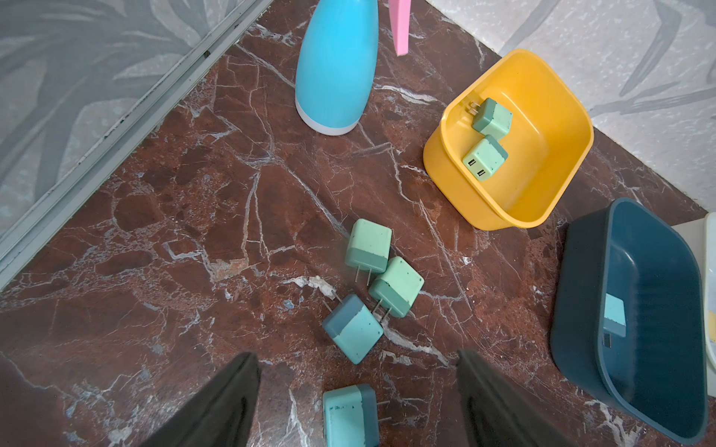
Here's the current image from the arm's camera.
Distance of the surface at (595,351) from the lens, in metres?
around 0.259 m
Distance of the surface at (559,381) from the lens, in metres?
around 0.310 m
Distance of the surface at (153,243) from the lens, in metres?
around 0.228 m
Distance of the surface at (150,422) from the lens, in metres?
around 0.198 m
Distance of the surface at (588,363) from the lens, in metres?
around 0.265 m
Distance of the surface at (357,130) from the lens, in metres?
around 0.320 m
